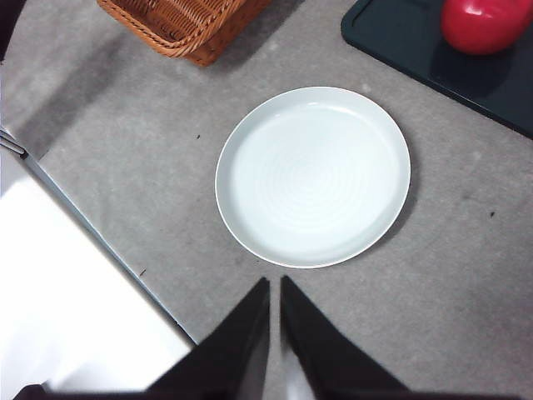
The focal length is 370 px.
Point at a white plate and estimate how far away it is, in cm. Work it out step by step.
Pixel: (313, 168)
Edges: (244, 245), (381, 108)
Size in the image = sqrt((381 - 244)**2 + (245 - 108)**2) = 194 px
Real size ~ 18.4 cm
Distance from the camera = focal length * real size / size in the image = 370 * 18.4 / 194 = 35.1 cm
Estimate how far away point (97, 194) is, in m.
0.435
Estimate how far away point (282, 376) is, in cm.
31.8
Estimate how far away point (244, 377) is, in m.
0.076
